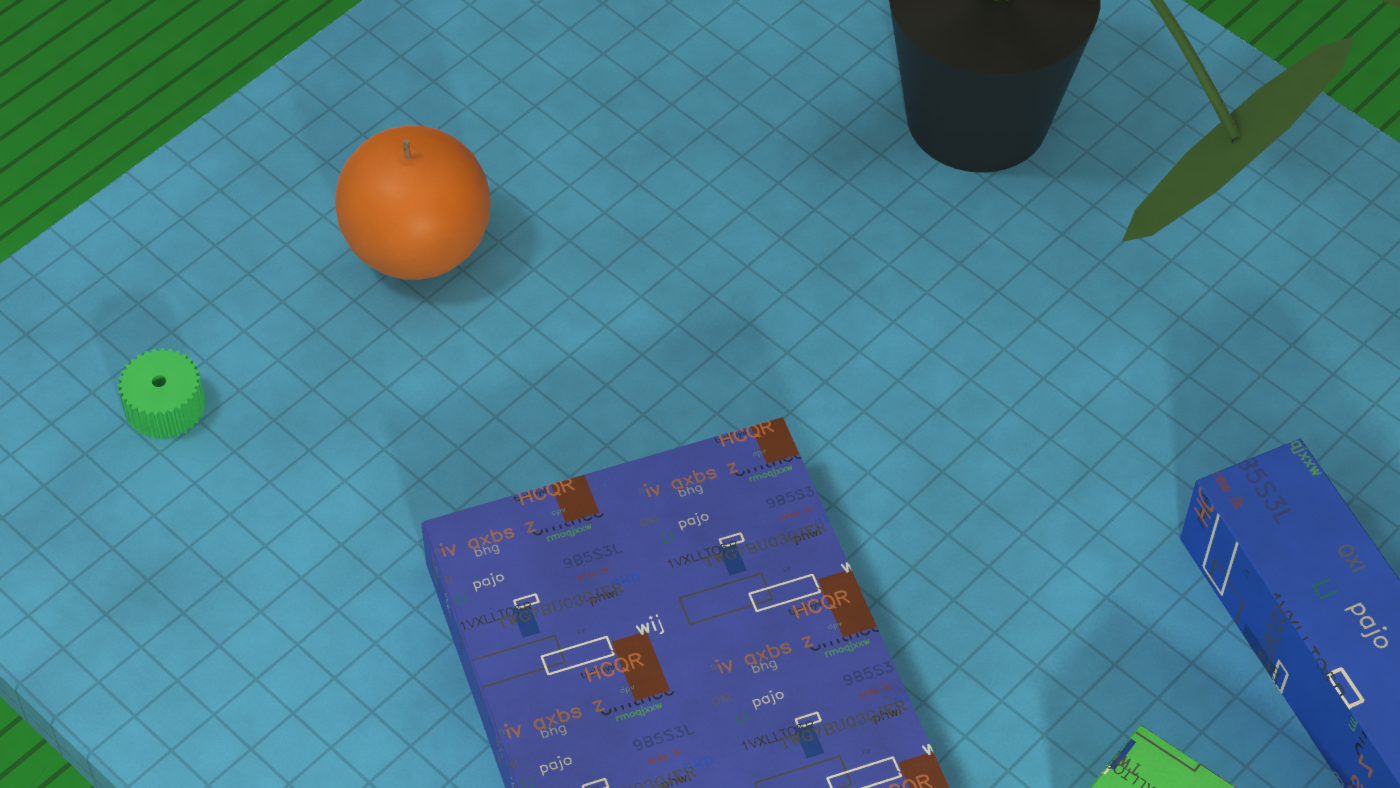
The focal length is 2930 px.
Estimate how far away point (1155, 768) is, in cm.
108.1
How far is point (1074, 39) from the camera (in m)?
1.226
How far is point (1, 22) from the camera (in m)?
2.339
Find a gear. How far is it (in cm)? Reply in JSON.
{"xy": [161, 393], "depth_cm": 119.5}
